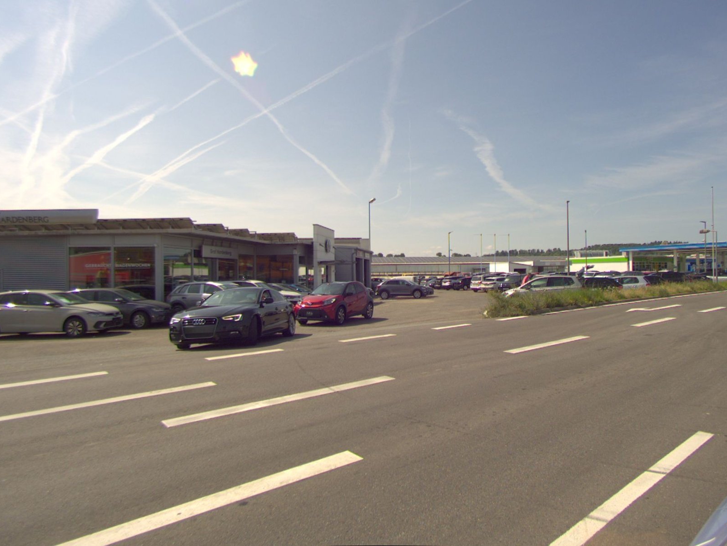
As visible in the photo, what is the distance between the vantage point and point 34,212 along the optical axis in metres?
19.3

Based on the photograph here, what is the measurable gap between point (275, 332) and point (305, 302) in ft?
14.0

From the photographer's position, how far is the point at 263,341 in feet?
36.3

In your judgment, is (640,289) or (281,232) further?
(281,232)

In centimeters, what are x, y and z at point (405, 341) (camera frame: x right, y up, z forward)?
(90, -140, 962)

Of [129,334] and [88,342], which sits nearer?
[88,342]

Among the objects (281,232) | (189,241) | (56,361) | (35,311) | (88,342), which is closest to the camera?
(56,361)

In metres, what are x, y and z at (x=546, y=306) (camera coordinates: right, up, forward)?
(6.39, -1.14, 15.44)

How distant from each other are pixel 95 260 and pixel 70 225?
2030 millimetres

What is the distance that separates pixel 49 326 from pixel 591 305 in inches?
746

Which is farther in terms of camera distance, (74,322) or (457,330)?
(74,322)

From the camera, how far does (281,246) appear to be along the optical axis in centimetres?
2813

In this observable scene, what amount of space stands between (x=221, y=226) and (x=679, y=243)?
74.7m

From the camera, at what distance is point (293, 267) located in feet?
91.3

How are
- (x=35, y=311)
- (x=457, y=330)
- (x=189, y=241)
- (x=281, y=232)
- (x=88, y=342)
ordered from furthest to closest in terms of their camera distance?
(x=281, y=232), (x=189, y=241), (x=35, y=311), (x=88, y=342), (x=457, y=330)

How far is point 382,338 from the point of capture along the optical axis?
1012cm

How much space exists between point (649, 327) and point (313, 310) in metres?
10.2

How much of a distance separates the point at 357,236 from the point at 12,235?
176 feet

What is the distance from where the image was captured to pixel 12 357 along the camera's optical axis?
10.6 m

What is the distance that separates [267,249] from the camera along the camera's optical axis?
28.3 meters

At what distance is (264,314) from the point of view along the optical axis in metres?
10.7

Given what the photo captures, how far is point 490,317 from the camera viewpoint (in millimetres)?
15107

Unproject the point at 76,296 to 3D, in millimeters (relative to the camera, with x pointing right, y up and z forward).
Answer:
(-9719, -774, 15781)
